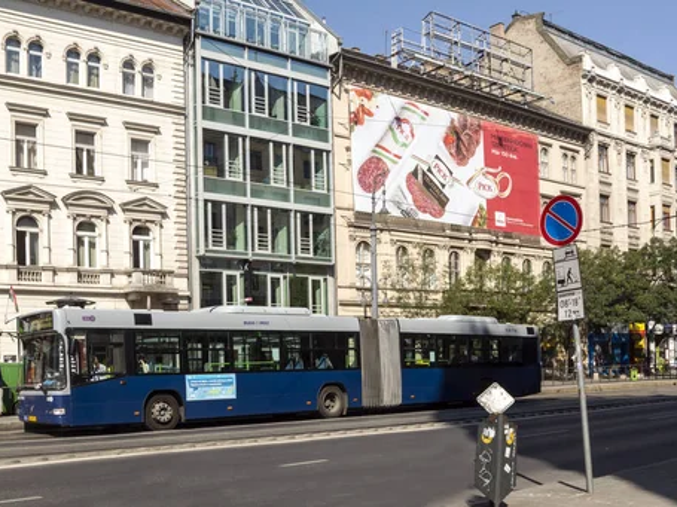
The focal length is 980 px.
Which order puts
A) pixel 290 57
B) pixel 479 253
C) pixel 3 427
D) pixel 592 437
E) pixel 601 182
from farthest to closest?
pixel 601 182 > pixel 479 253 > pixel 290 57 > pixel 3 427 > pixel 592 437

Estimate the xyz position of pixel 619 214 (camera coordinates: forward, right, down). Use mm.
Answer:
(63782, 18108, -2493)

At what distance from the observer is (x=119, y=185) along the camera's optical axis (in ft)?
124

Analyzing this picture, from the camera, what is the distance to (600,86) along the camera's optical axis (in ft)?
205

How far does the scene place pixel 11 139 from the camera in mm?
34896

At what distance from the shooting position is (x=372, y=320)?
2790 centimetres

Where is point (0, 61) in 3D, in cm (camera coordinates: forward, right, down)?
(3485, -1217, -692)

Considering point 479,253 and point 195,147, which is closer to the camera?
point 195,147

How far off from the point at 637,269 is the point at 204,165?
88.0 ft

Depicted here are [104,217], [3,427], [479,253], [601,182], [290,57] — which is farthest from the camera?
[601,182]

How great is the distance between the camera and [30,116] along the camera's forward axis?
35541 mm

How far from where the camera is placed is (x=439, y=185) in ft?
163

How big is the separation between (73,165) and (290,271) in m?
11.3

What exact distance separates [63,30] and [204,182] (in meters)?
8.23

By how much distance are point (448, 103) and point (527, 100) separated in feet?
34.3

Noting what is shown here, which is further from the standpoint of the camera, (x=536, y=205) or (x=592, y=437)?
(x=536, y=205)

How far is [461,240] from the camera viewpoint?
51.0 meters

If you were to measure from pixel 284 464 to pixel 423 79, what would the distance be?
35984mm

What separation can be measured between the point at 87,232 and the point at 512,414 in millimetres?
18264

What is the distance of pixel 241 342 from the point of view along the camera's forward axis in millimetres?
24832

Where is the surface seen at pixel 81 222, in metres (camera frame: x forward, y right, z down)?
(36.60, -9.71, -1.18)

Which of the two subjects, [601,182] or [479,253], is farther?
[601,182]

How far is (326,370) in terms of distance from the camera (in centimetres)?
2674
